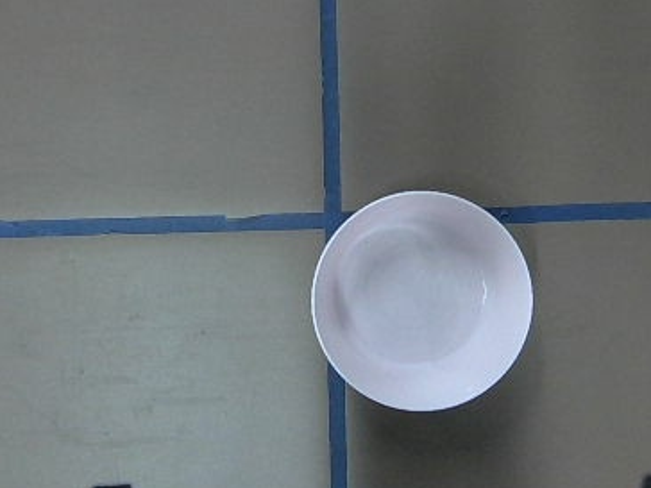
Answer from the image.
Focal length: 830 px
The real-world distance between the spot at pixel (31, 463) and the spot at pixel (464, 176) is approximately 12.2 inches.
The spot at pixel (464, 176) sits 19.5 inches from the camera.
The camera's distance to the spot at pixel (637, 190) comes out to 19.5 inches.
The image puts the spot at pixel (528, 27) at a depth of 19.3 inches.
The spot at pixel (177, 170) sits 19.4 inches from the camera.
The spot at pixel (528, 27) and the spot at pixel (29, 210) sit about 12.5 inches from each other.
Relative to the camera, the spot at pixel (31, 463) sits at a depth of 19.8 inches.
